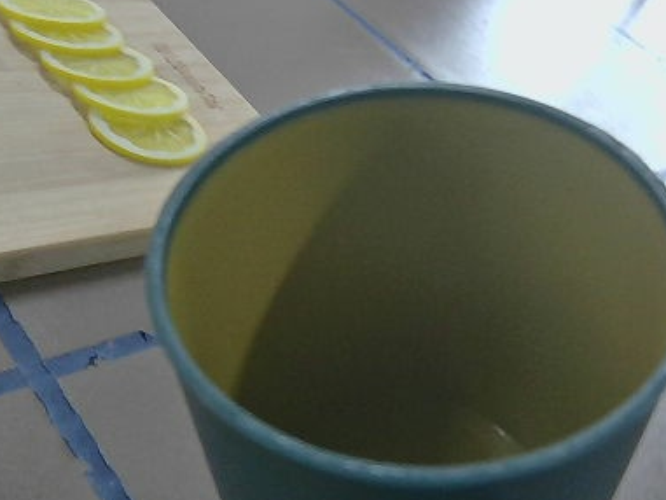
### the depth at the spot at <451, 497>, in inches? Digits only.
3.7

### How far does the camera sit from the spot at <397, 125>, in inches? Digits only.
5.9

### Is the separation between the spot at <296, 30> and the camera under 10 inches?
nope

### The spot at <191, 270> and the spot at <296, 30>: distance, in inches? Digits only.
20.8

